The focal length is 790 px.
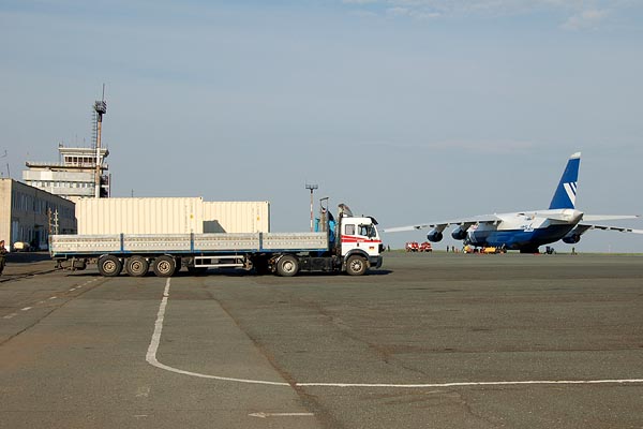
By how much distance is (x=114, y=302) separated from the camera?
22.0 m

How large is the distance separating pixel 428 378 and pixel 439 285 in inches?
756

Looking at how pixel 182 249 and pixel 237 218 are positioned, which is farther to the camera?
pixel 237 218

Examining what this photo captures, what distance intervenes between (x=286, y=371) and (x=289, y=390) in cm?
141

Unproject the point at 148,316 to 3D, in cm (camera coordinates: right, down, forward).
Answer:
(-394, 233, 1803)

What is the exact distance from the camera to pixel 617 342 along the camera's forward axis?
13344 millimetres

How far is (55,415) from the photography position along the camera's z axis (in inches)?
301

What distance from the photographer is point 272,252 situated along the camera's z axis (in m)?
36.7

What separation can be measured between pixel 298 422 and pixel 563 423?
97.3 inches

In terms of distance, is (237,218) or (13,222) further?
(13,222)

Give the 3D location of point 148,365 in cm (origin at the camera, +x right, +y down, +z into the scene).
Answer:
(-236, 205, 1080)

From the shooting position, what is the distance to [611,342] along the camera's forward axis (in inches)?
525

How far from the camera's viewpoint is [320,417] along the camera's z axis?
7.57 m

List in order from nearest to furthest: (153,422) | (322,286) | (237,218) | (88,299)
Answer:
(153,422)
(88,299)
(322,286)
(237,218)

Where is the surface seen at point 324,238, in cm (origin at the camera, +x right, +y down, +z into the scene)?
(12, 112, 3675)

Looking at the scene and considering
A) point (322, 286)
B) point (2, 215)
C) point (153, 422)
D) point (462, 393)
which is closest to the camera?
point (153, 422)

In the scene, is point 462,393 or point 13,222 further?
point 13,222

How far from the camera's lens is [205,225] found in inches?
1795

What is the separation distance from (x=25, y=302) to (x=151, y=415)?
15.7 m

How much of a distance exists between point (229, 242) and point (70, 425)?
1151 inches

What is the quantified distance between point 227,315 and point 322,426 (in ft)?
37.3

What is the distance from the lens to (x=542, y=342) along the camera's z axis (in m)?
13.3

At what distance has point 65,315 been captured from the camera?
59.6 ft
